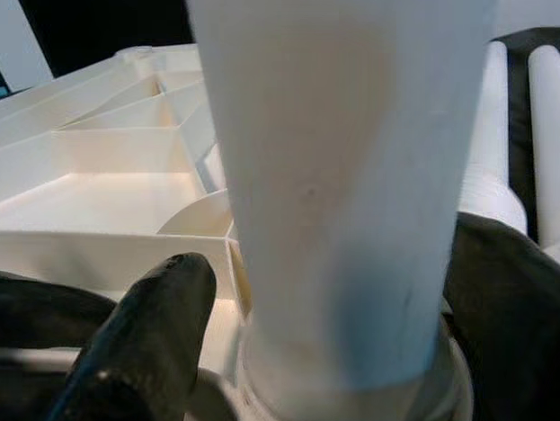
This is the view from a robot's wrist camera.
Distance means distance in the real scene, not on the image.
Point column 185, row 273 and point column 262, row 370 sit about 2.8 cm from each other.
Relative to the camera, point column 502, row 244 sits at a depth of 6.8 cm.
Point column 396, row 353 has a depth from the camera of 6.9 cm.
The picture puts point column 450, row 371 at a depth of 7.6 cm.
